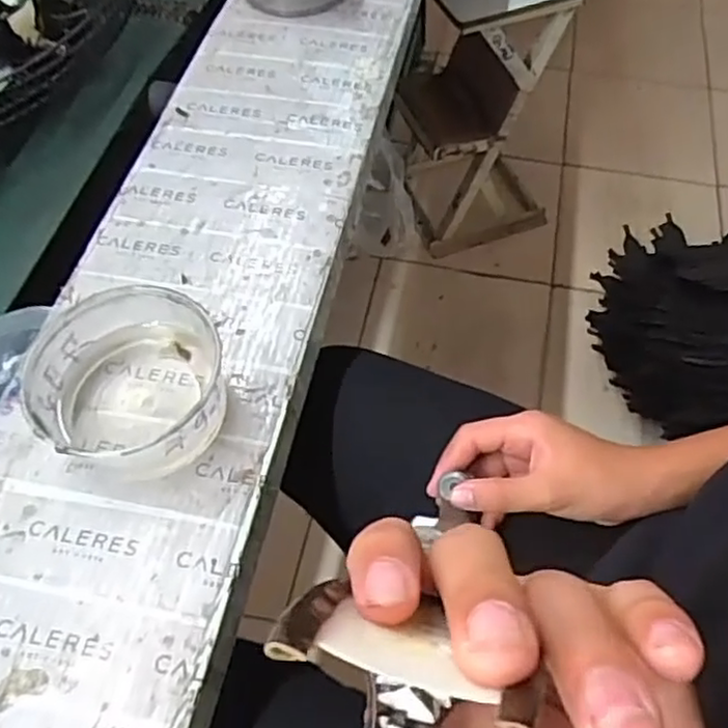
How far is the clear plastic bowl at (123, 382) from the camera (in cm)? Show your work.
Edge pixels: (19, 385), (227, 385)
Actual size ≈ 13.6 cm
Size in the image = 227 − 19 = 208 px
Focal length ≈ 690 px
Distance from the camera = focal length × actual size ÷ size in the image = 690 × 13.6 ÷ 208 = 45.1 cm
